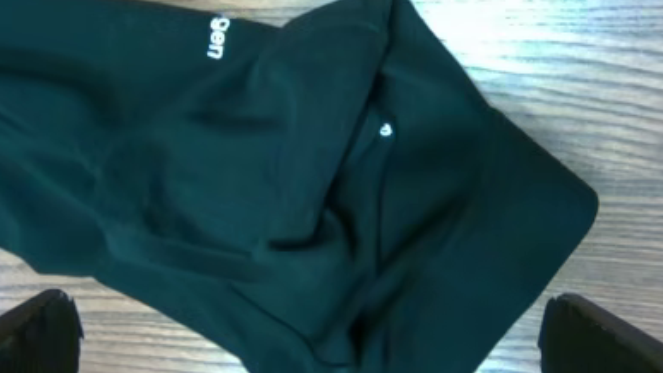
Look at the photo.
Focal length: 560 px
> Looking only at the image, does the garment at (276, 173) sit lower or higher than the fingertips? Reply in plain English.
The garment at (276, 173) is higher in the image.
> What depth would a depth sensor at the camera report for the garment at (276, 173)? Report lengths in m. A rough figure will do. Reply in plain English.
0.31 m.
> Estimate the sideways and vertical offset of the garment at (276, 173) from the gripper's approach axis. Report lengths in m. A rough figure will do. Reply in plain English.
It's 0.02 m to the left and 0.08 m down.
